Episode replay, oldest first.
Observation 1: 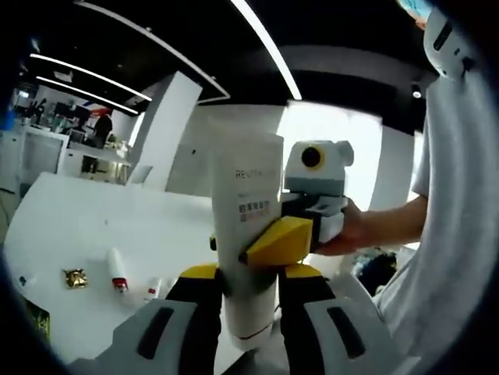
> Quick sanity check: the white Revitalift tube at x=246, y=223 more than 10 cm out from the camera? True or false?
False.
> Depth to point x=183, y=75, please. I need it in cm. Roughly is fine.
237 cm.
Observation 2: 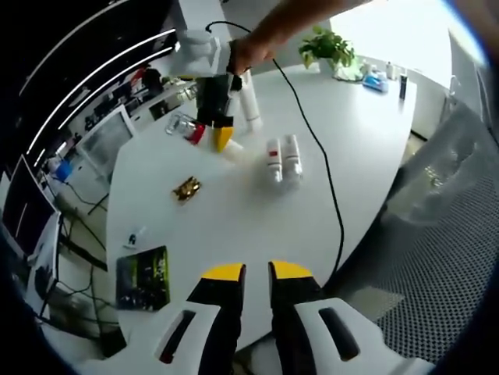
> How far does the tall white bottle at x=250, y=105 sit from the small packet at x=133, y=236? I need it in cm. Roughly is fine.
42 cm.
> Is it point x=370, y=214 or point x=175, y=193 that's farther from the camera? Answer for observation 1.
Point x=175, y=193.
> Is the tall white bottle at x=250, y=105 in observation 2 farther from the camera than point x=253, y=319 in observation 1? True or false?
True.
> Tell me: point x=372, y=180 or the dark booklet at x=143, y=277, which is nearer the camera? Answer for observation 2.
The dark booklet at x=143, y=277.
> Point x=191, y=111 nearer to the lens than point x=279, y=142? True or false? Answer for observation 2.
False.
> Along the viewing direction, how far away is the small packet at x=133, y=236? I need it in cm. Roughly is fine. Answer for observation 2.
28 cm.
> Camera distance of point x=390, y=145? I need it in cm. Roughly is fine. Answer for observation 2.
29 cm.
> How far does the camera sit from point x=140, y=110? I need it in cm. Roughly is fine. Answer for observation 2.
175 cm.
